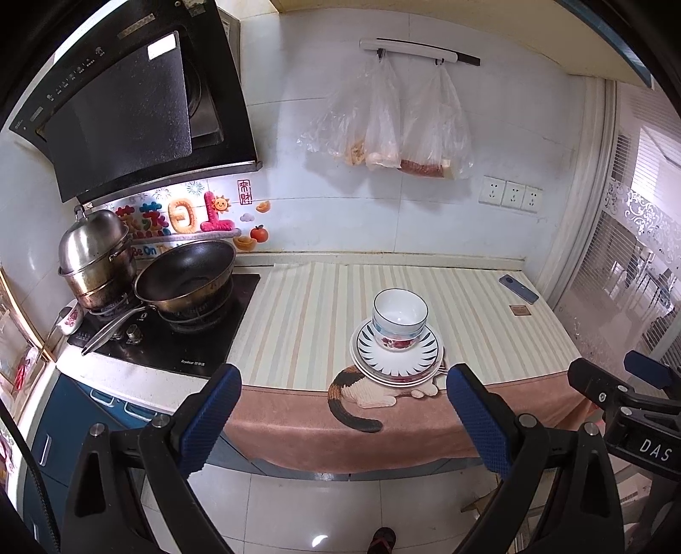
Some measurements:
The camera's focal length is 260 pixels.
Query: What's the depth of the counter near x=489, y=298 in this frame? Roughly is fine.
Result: 29 inches
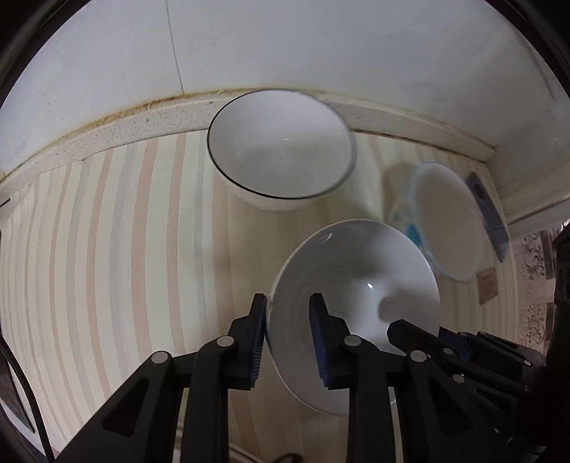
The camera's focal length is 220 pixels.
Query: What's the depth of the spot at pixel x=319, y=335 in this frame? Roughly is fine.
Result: 3 inches
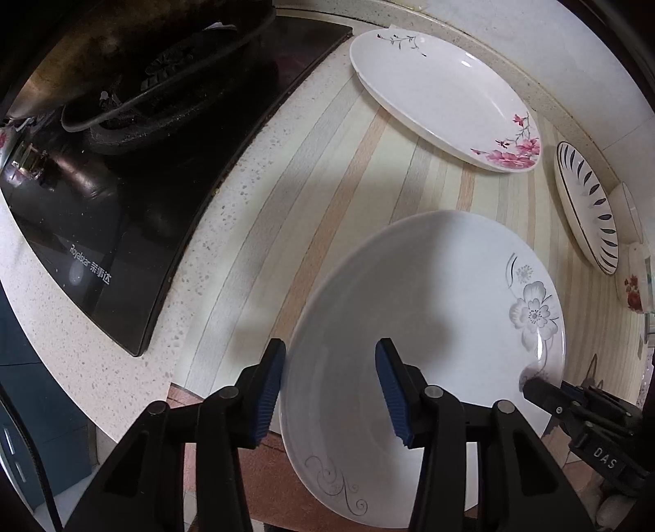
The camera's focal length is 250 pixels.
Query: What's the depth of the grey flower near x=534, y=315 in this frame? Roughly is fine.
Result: 6 inches
